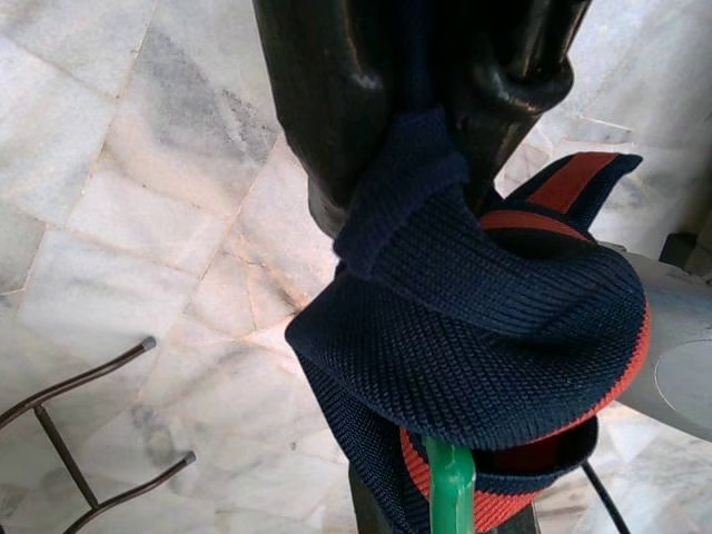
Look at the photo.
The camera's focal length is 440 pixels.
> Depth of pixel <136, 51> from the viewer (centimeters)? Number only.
66.7
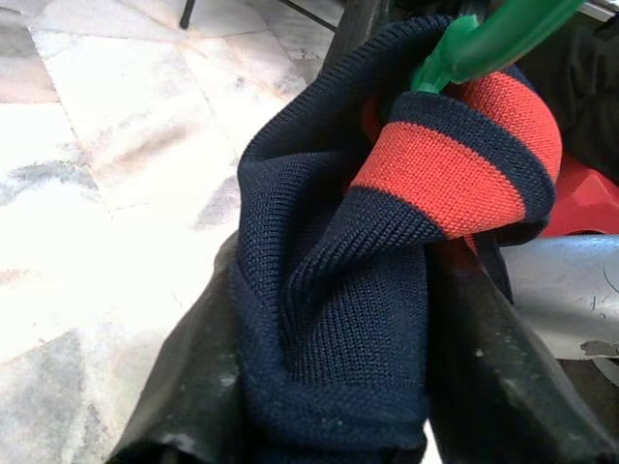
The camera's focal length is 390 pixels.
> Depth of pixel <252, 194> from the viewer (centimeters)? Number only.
7.5
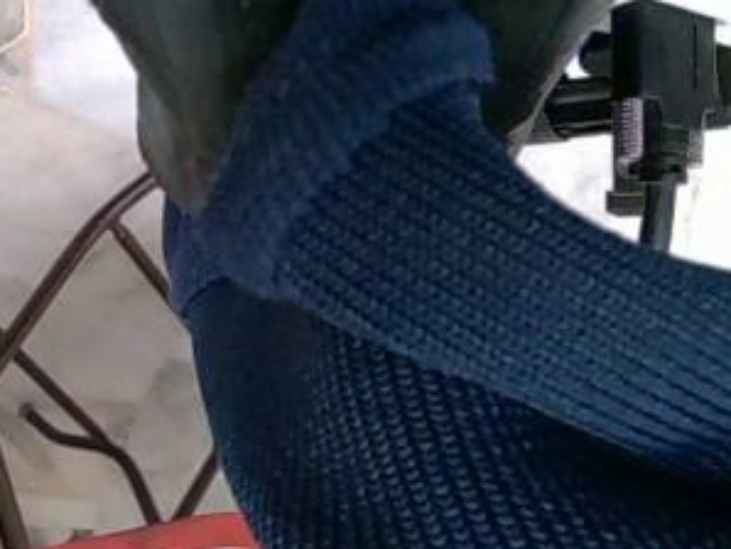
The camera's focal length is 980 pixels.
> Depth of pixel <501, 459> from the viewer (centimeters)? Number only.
6.1
